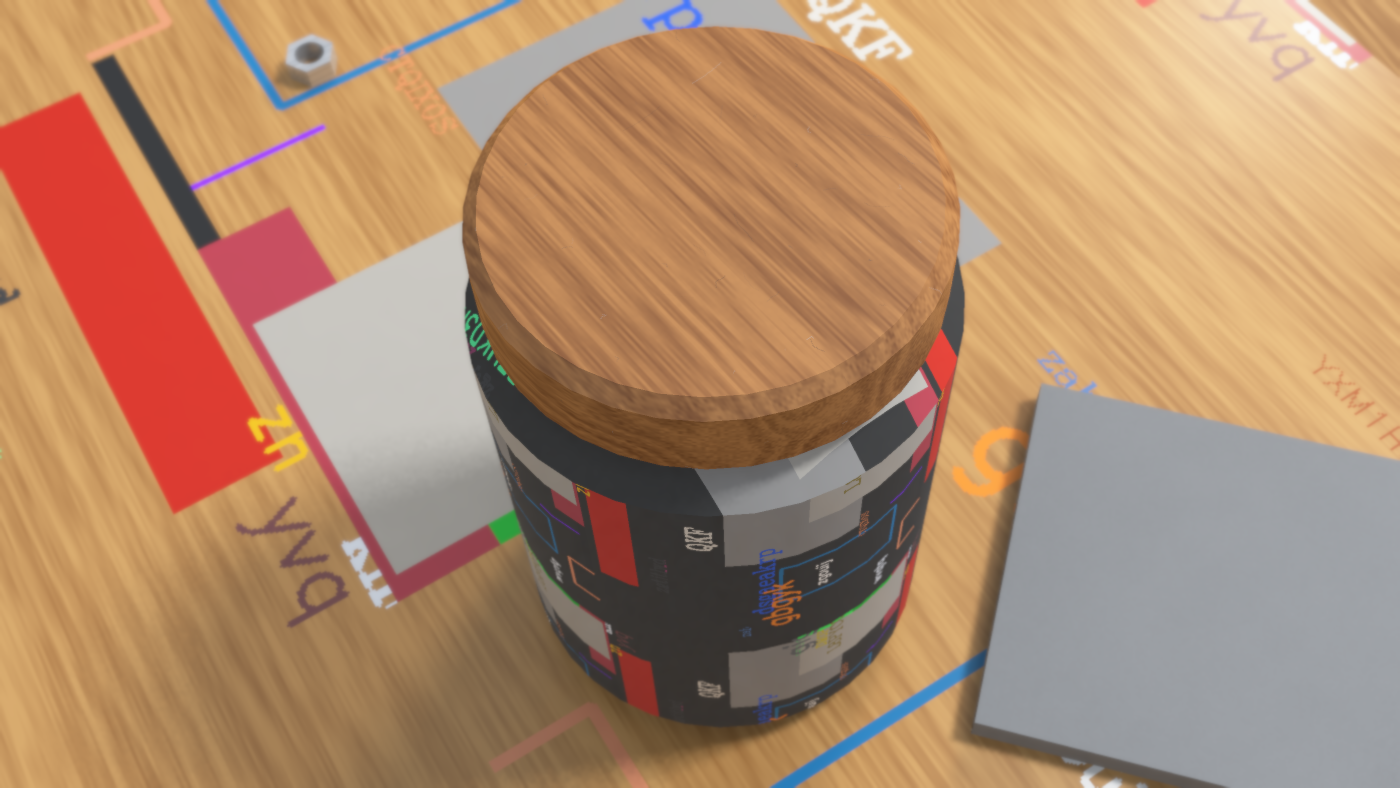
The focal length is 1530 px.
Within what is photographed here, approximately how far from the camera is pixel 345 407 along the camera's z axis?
290 mm

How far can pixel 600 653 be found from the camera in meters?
0.238

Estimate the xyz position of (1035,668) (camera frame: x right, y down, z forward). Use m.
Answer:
(0.055, 0.045, 0.253)

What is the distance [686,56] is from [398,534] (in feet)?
0.384

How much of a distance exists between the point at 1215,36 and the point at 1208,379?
0.293ft

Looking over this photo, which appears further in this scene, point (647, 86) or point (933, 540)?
point (933, 540)

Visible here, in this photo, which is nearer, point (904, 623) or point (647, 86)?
point (647, 86)

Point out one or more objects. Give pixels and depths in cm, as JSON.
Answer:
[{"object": "nut", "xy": [307, 53], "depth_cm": 33.5}]

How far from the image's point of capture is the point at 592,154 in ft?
0.618

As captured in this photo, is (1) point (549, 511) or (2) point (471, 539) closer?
(1) point (549, 511)

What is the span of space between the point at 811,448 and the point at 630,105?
0.162ft

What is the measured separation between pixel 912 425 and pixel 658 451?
1.32 inches

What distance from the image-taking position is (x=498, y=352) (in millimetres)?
185

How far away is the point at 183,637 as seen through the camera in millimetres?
266

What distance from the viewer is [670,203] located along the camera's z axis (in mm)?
184

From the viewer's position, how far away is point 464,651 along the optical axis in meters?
0.263

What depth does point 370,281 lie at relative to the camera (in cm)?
30.5

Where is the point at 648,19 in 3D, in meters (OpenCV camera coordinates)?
(-0.011, -0.083, 0.340)
